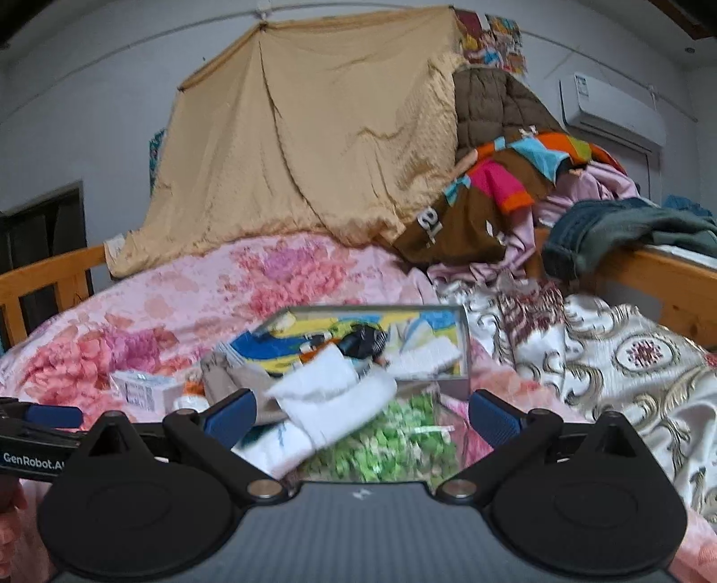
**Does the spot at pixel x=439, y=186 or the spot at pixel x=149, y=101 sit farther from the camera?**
The spot at pixel x=149, y=101 is the farther one.

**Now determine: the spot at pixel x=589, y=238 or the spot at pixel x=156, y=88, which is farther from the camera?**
That would be the spot at pixel x=156, y=88.

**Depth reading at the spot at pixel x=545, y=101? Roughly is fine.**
I'd say 127 centimetres.

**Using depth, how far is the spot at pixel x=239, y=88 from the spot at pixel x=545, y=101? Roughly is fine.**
About 147 centimetres apart.

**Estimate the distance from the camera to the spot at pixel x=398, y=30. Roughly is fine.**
About 109 centimetres from the camera.

